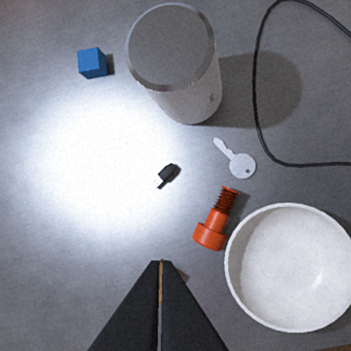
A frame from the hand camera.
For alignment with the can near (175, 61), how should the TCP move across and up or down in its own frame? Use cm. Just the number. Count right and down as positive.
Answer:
[0.9, -5.4]
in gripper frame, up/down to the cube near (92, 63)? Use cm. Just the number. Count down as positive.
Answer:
-4.5
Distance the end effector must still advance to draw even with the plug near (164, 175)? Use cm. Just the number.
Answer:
23.9
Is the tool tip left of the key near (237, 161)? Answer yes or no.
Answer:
yes
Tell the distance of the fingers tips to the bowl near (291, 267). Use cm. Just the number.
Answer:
25.8
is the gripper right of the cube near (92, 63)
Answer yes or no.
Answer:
yes
